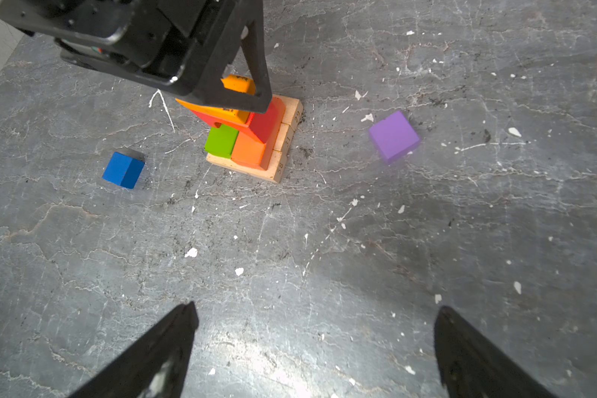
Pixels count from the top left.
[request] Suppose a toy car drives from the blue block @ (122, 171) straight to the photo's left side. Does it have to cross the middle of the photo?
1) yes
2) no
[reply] 2
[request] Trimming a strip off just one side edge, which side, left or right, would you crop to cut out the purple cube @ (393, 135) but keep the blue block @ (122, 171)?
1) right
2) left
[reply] 1
